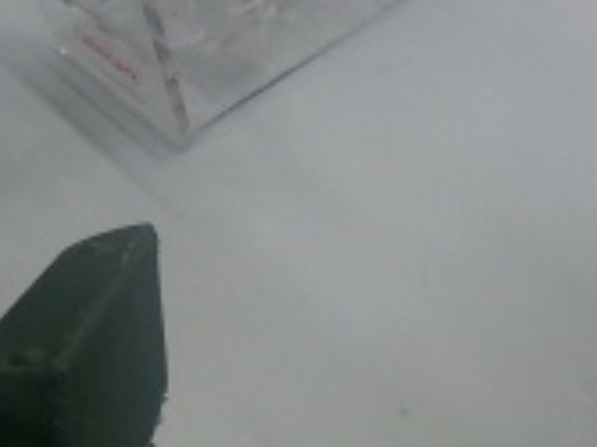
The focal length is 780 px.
Quick one: depth of the surface at x=480, y=269? Use a full sentence.
Answer: The surface at x=480, y=269 is at a depth of 21.6 cm.
Give me the depth of the surface at x=527, y=216. Use a full sentence.
Answer: The picture puts the surface at x=527, y=216 at a depth of 22.7 cm.
How long would a straight line from the surface at x=505, y=320 to the surface at x=227, y=162 be? Use a full sentence.
Answer: As the crow flies, the surface at x=505, y=320 to the surface at x=227, y=162 is 10.2 cm.
Camera distance of the surface at x=369, y=259? Use a full sentence.
Answer: The surface at x=369, y=259 sits 22.2 cm from the camera.
Give me the range from the camera to the surface at x=112, y=187. Use a full sentence.
Answer: The surface at x=112, y=187 appears at a camera distance of 24.9 cm.
I'd like to know which is nearer the camera: the surface at x=505, y=320 or the surface at x=227, y=162. Use a full sentence.
Answer: Comparing how far the surface at x=505, y=320 and the surface at x=227, y=162 are from the camera, the nearer is the surface at x=505, y=320.
Length of the straight line joining the surface at x=527, y=216 and the surface at x=369, y=259? Use a full sentence.
Answer: Measured point to point, the surface at x=527, y=216 and the surface at x=369, y=259 are 4.9 cm apart.
How far is the surface at x=91, y=416 away from the surface at x=480, y=269? Use a full sentence.
Answer: A string stretched from the surface at x=91, y=416 to the surface at x=480, y=269 would measure 15.7 cm.
